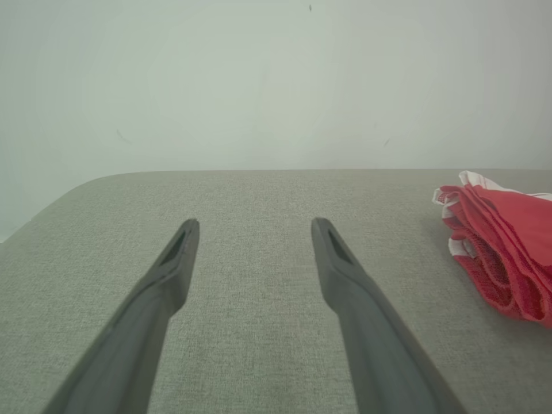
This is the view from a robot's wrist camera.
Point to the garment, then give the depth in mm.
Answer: (536, 249), 214 mm
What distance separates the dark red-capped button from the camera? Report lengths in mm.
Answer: Not in this picture.
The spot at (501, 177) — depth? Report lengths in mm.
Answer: 462 mm.
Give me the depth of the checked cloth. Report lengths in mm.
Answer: No checked cloth visible.
